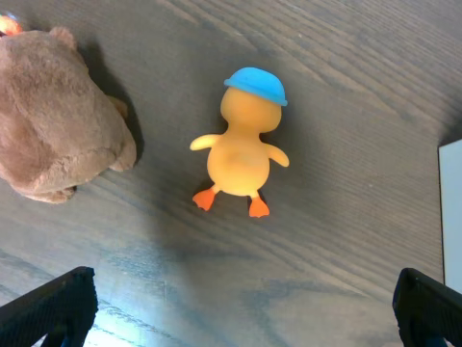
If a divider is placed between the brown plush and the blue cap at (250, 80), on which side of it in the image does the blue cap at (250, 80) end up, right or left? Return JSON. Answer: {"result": "right"}
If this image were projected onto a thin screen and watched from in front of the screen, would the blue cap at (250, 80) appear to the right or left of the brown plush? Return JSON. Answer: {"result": "right"}
